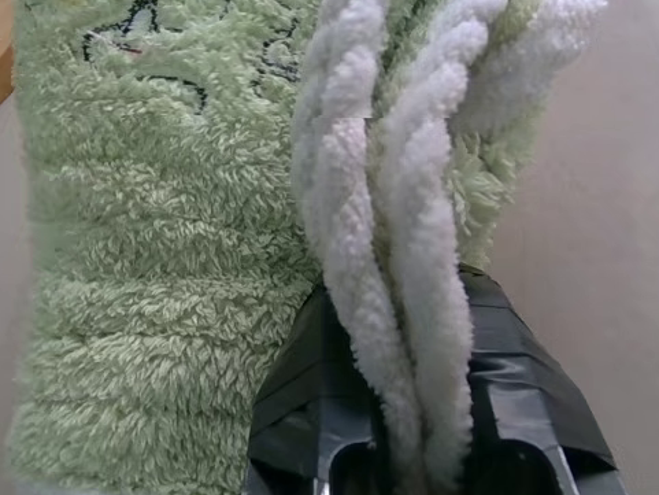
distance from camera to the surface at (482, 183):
7.3 centimeters
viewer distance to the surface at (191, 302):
9.2 centimeters
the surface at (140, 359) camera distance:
8.8 centimeters
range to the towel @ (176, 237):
9.4 centimeters
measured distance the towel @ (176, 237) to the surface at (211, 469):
3.8 centimeters
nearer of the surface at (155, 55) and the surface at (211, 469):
the surface at (211, 469)
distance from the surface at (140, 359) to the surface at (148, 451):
1.4 centimeters
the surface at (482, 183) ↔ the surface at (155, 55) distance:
6.9 centimeters
